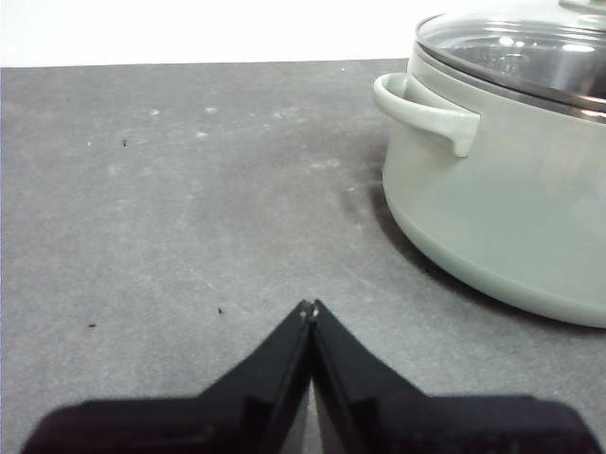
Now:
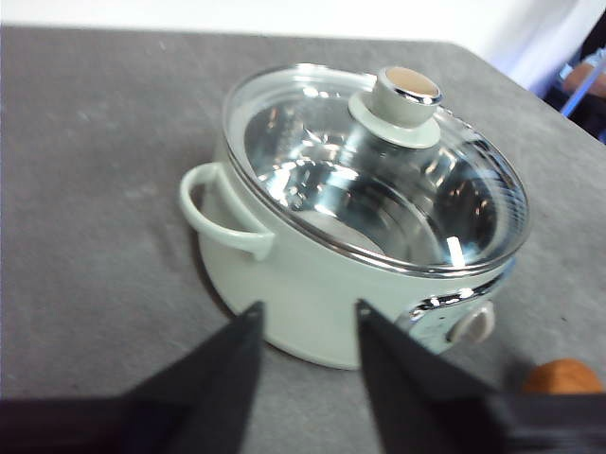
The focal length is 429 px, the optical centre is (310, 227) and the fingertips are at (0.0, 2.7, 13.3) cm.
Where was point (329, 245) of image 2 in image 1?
[558, 107]
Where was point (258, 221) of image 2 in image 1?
[459, 107]
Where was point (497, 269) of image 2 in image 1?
out of view
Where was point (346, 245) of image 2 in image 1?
[582, 100]
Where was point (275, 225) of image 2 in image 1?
[480, 104]
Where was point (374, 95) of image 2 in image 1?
out of view
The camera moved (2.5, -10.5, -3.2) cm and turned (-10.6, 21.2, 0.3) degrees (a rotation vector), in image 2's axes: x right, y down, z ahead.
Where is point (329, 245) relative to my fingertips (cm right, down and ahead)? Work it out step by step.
Match in image 1: (558, 107)
Lens distortion: small
With the camera's turn undone = (558, 107) rotated by (10.6, -21.2, -0.3) degrees = (385, 37)
Disparity in y = 37 - 245 = -208 px
Pixels from centre = 37 - 227 = -190 px
Depth = (focal length * move down - pixels from centre * move ahead) / disparity = (429 * (-10.5) - (-190) * (-3.2)) / (-208) = (-4504.5 - 608) / (-208) = -5112.5 / (-208) = 24.6 cm
Right of the camera = (x - centre x) * depth / focal length = (329 - 310) * 24.6 / 429 = 1.1 cm
Down from the camera = (y - centre y) * depth / focal length = (245 - 227) * 24.6 / 429 = 1.0 cm
Offset = (right, down, depth) - fingertips = (1.1, 1.0, 24.6) - (0.0, 2.7, 13.3) = (1.1, -1.7, 11.3) cm
Between the fingers? no
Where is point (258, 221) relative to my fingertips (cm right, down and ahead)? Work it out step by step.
Match in image 1: (459, 107)
Lens distortion: small
With the camera's turn undone = (459, 107) rotated by (10.6, -21.2, -0.3) degrees = (298, 24)
Disparity in y = 24 - 221 = -197 px
Pixels from centre = 24 - 227 = -203 px
Depth = (focal length * move down - pixels from centre * move ahead) / disparity = (429 * (-10.5) - (-203) * (-3.2)) / (-197) = (-4504.5 - 649.6) / (-197) = -5154.1 / (-197) = 26.2 cm
Right of the camera = (x - centre x) * depth / focal length = (258 - 310) * 26.2 / 429 = -3.2 cm
Down from the camera = (y - centre y) * depth / focal length = (221 - 227) * 26.2 / 429 = -0.4 cm
Offset = (right, down, depth) - fingertips = (-3.2, -0.4, 26.2) - (0.0, 2.7, 13.3) = (-3.2, -3.1, 12.9) cm
Between the fingers? no
